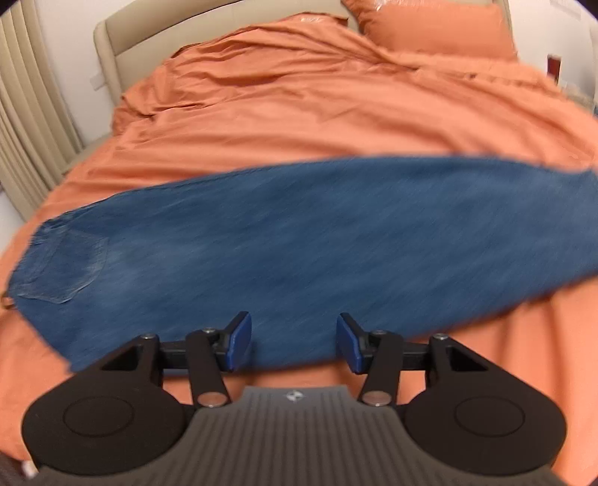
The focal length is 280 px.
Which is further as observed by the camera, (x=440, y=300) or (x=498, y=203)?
(x=498, y=203)

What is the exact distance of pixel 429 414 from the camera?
48 millimetres

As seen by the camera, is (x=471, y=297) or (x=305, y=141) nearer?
(x=471, y=297)

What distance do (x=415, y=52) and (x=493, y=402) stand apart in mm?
992

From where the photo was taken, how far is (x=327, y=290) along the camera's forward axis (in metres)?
0.216

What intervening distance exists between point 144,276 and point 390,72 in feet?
2.271

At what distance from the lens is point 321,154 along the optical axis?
0.357 m

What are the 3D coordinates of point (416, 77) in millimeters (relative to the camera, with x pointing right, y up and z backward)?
(288, 420, -534)

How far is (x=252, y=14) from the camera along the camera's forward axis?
80.8cm

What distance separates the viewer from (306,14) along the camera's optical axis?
2.491 feet

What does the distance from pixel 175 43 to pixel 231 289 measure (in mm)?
1224

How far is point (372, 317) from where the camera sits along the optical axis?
0.629 ft

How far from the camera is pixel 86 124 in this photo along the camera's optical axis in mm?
1243

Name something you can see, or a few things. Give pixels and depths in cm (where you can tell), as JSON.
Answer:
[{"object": "back pocket", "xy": [63, 261], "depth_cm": 30.5}, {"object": "orange pillow", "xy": [437, 26]}, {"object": "orange duvet", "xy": [318, 104], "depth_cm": 47.7}, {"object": "beige headboard", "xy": [149, 40], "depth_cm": 86.7}]

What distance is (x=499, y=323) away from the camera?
16.5 cm

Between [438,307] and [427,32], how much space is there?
0.957 meters

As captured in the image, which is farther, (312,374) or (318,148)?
(318,148)

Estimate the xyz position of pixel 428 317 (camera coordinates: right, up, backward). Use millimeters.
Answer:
(95, -47, -182)
